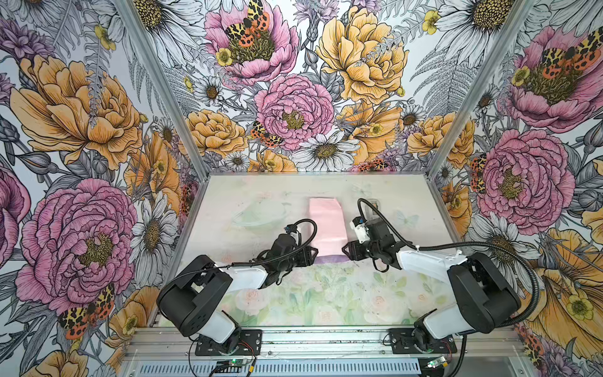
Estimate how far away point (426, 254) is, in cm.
57.9
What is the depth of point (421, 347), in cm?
71.8
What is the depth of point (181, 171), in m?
1.07
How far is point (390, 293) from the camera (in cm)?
85.6
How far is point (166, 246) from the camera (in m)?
0.95
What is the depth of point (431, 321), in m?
0.63
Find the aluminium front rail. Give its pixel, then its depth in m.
(302, 345), 0.765 m
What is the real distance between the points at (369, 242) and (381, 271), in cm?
10.1
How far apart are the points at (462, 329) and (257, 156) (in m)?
1.04
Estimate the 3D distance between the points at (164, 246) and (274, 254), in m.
0.52
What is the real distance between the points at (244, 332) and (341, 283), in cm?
36.7
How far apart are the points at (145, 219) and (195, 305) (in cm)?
53.9
